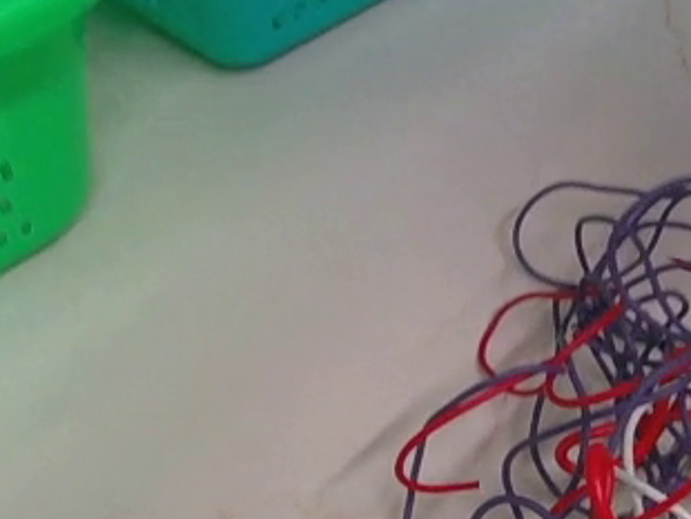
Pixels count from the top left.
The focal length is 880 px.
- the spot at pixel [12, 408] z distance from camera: 0.24 meters
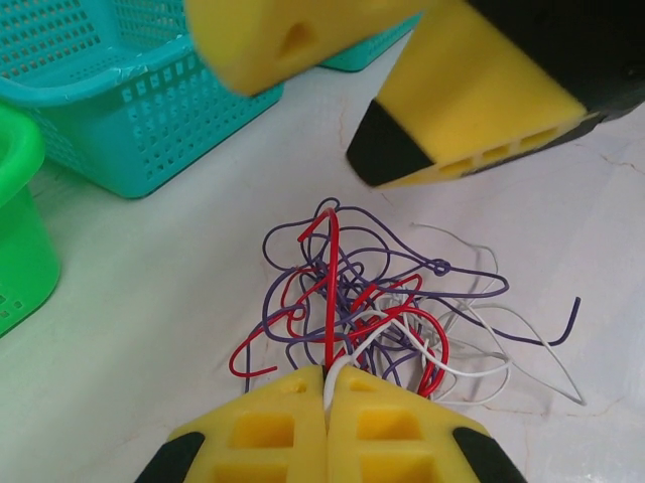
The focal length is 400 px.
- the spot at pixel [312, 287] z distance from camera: 0.23 meters
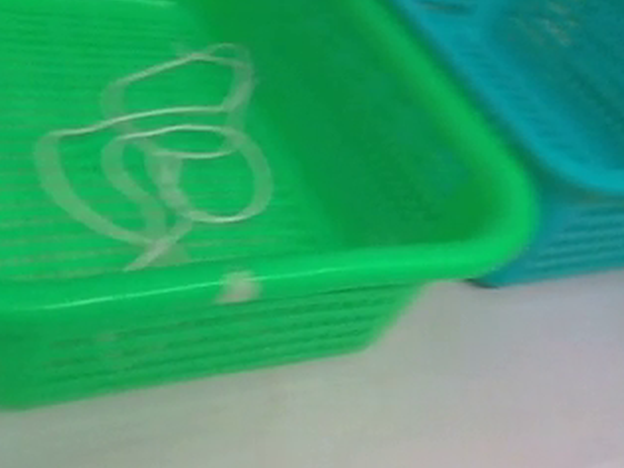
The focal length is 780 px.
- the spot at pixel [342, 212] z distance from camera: 0.41 meters
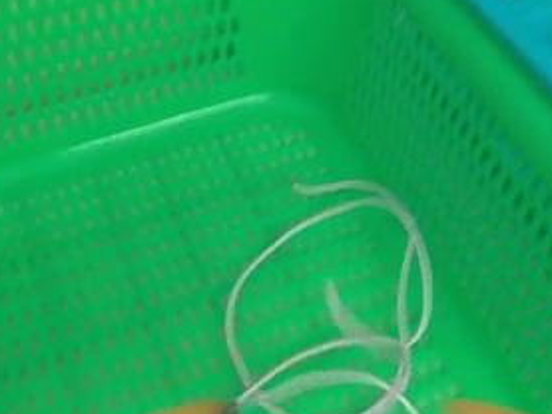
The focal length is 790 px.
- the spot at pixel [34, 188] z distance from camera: 0.35 meters
